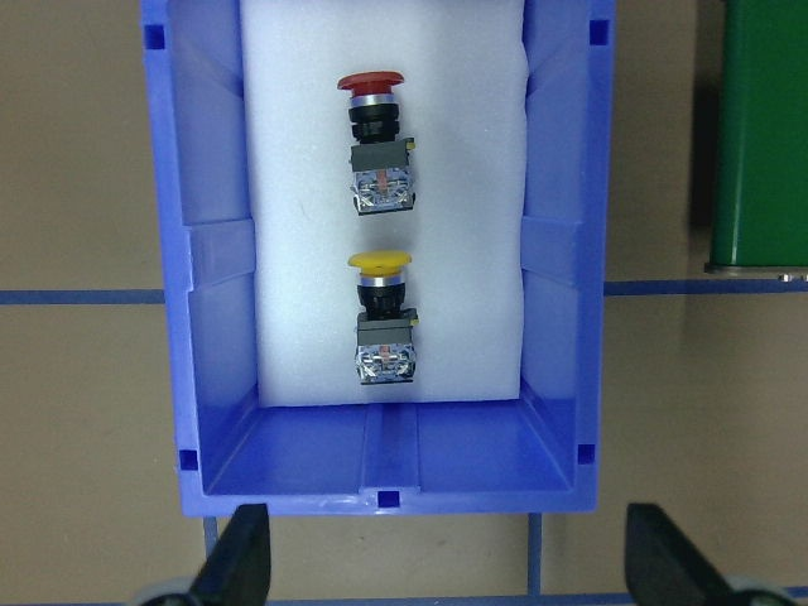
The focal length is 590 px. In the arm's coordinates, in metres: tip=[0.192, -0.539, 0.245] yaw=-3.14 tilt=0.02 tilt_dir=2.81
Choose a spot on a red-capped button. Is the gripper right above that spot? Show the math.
Red-capped button: at (369, 82)
Spot straight below the gripper: (422, 353)
Error right in the picture ≈ -0.029 m
Error up in the picture ≈ 0.160 m
Picture right, in the arm's axes = (cos(yaw), sin(yaw)) = (cos(-3.14), sin(-3.14)) = (-1.000, -0.002)
Picture up, in the arm's axes = (-sin(yaw), cos(yaw)) = (0.002, -1.000)
Move = error right × picture right + error up × picture up = -0.029 × (-1.000, -0.002) + 0.160 × (0.002, -1.000) = (0.029, -0.160) m
New position = tip + move = (0.192, -0.539) + (0.029, -0.160) = (0.221, -0.699) m
Length of the move = √(0.029² + (-0.160)²) = 0.163 m
Lined up (within 0.02 m)? 0.163 ≥ 0.02, so no
